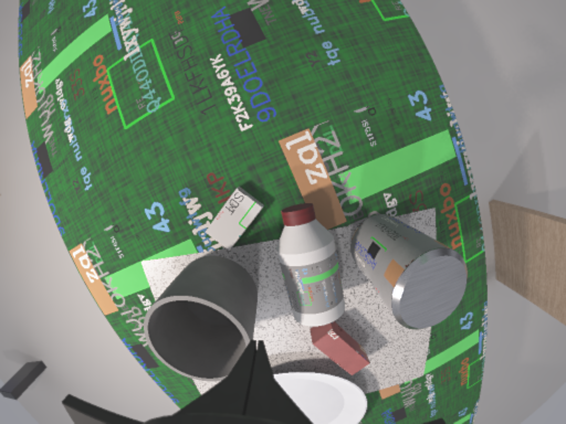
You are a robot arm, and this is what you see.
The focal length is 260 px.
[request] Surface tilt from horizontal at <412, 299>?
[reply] approximately 0°
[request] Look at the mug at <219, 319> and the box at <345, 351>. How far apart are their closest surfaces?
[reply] approximately 0.07 m
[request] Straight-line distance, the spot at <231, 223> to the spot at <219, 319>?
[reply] approximately 0.12 m
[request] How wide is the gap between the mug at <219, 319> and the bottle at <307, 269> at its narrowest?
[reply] approximately 0.03 m
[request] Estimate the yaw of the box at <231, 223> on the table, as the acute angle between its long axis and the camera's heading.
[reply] approximately 42°
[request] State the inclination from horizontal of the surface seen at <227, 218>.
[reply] approximately 0°
